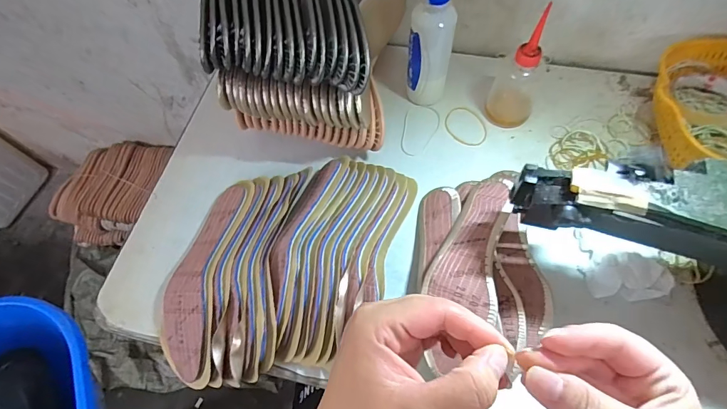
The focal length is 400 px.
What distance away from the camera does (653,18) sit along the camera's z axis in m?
0.52

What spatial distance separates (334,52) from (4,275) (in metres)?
1.55

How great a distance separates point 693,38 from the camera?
530mm

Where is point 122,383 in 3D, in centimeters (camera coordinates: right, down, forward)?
(-70.2, 52.2, 115.8)

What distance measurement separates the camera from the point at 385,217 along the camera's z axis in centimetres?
48.0

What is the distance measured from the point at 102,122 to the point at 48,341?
74.0 centimetres

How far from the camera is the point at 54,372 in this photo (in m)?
0.56

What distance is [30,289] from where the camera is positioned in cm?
134.8

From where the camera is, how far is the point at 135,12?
0.70 metres

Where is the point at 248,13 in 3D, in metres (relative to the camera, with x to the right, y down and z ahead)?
(-0.112, -0.186, 0.388)

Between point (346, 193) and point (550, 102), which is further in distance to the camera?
point (550, 102)

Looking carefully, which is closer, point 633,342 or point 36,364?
point 633,342

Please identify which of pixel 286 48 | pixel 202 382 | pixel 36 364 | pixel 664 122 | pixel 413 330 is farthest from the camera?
pixel 36 364

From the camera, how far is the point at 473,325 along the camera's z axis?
208 millimetres

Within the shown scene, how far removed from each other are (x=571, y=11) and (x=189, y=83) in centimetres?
73.7

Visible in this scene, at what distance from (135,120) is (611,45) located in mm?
1056

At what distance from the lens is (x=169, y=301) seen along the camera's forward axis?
459mm

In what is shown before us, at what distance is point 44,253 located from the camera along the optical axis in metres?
1.39

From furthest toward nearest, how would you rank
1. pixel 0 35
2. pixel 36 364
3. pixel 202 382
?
pixel 0 35
pixel 36 364
pixel 202 382

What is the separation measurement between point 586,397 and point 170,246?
0.50m

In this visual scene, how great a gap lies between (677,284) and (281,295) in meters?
0.45

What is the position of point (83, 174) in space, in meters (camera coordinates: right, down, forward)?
(-0.816, -0.088, 1.160)

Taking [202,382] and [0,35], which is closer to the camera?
[202,382]
